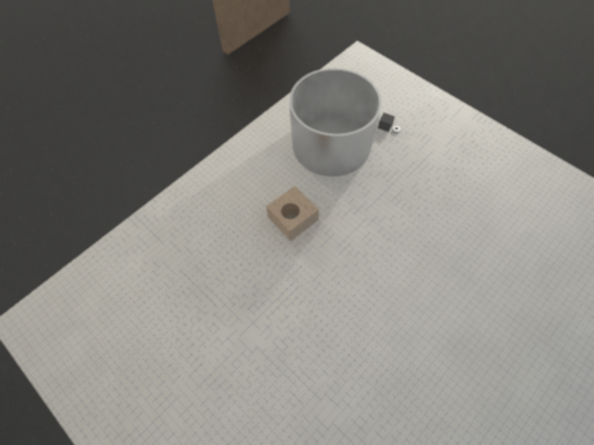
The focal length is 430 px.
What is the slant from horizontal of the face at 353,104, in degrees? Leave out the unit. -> 88
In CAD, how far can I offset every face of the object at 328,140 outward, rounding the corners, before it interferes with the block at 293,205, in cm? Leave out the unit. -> 6.1
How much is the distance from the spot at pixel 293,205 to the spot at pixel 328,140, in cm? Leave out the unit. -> 12.2
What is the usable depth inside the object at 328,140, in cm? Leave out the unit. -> 11.4
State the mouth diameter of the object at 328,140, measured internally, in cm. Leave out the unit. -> 14.7
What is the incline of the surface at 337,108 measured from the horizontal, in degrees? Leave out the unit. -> 88
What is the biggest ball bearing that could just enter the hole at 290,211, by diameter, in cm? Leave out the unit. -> 3.1
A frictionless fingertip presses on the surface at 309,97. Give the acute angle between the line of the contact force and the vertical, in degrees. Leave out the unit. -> 89
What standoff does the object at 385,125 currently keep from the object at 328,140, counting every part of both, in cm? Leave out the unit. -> 2.4
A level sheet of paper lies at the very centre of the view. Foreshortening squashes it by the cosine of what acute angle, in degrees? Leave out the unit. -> 29
